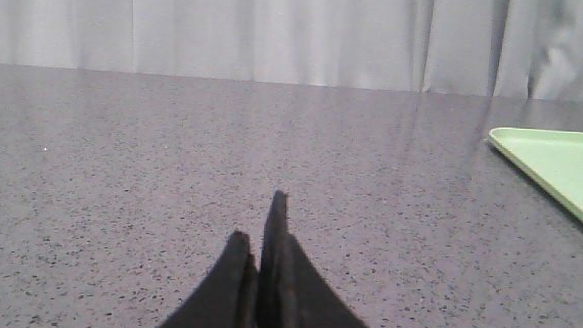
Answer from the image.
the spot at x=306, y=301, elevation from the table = 4 inches.
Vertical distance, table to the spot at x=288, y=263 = 4 inches.
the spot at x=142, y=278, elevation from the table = 0 inches.
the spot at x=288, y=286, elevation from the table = 4 inches.
